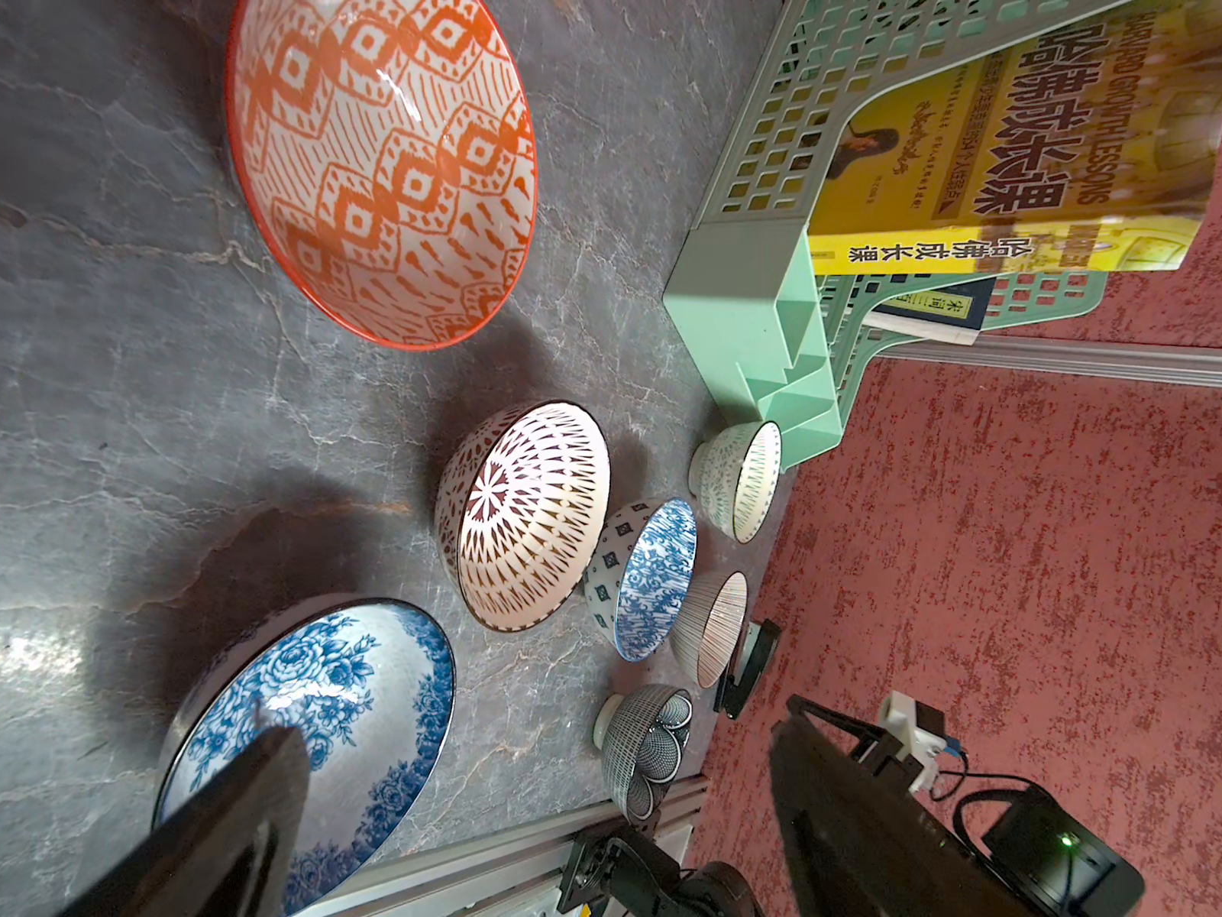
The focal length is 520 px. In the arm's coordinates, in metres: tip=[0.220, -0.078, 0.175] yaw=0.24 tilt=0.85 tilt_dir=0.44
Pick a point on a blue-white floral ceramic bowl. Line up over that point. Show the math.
Blue-white floral ceramic bowl: pixel (345, 666)
Spot straight below the gripper: (217, 502)
Error right in the image ≈ 0.035 m
Error up in the image ≈ -0.087 m
Image right, in the arm's axes = (cos(yaw), sin(yaw)) = (cos(0.24), sin(0.24)) = (0.971, 0.238)
Image up, in the arm's axes = (-sin(yaw), cos(yaw)) = (-0.238, 0.971)
Move = error right × image right + error up × image up = 0.035 × (0.971, 0.238) + (-0.087) × (-0.238, 0.971) = (0.055, -0.076) m
Goal = tip + move = (0.220, -0.078) + (0.055, -0.076) = (0.275, -0.154) m
Distance to move = √(0.055² + (-0.076)²) = 0.094 m
Lined up before moving (within 0.02 m)? 0.094 ≥ 0.02, so no
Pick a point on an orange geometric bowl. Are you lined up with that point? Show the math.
Orange geometric bowl: pixel (376, 100)
Spot straight below the gripper: (217, 502)
Error right in the image ≈ 0.077 m
Error up in the image ≈ 0.139 m
Image right, in the arm's axes = (cos(yaw), sin(yaw)) = (cos(0.24), sin(0.24)) = (0.971, 0.238)
Image up, in the arm's axes = (-sin(yaw), cos(yaw)) = (-0.238, 0.971)
Move = error right × image right + error up × image up = 0.077 × (0.971, 0.238) + 0.139 × (-0.238, 0.971) = (0.042, 0.153) m
Goal = tip + move = (0.220, -0.078) + (0.042, 0.153) = (0.262, 0.075) m
Distance to move = √(0.042² + 0.153²) = 0.159 m
Lined up (within 0.02 m)? 0.159 ≥ 0.02, so no
